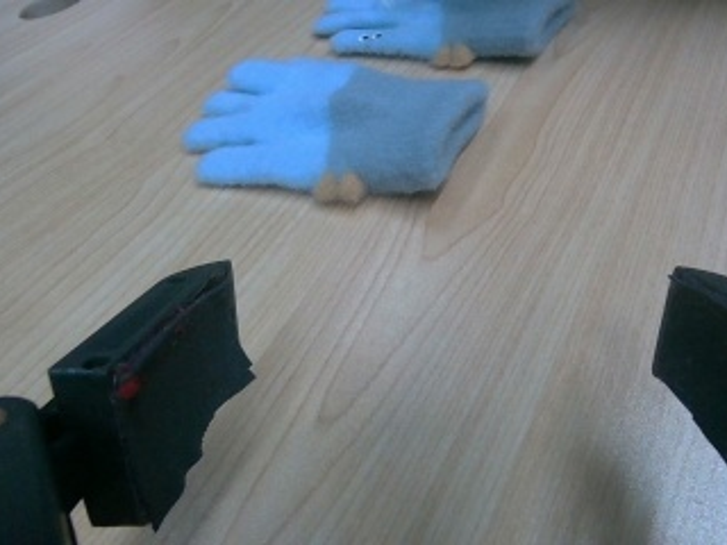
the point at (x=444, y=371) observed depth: 13.0 centimetres
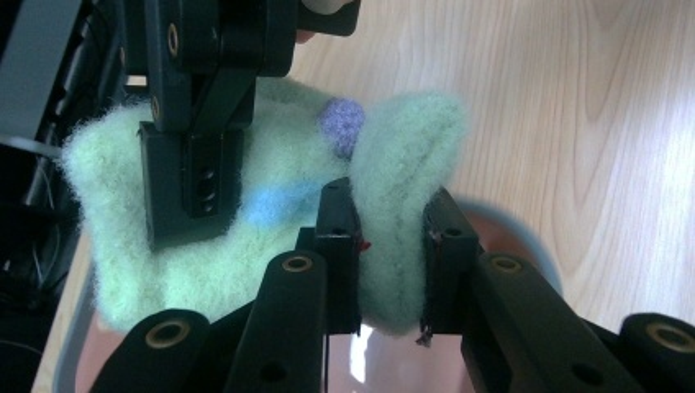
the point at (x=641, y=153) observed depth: 19.0 centimetres
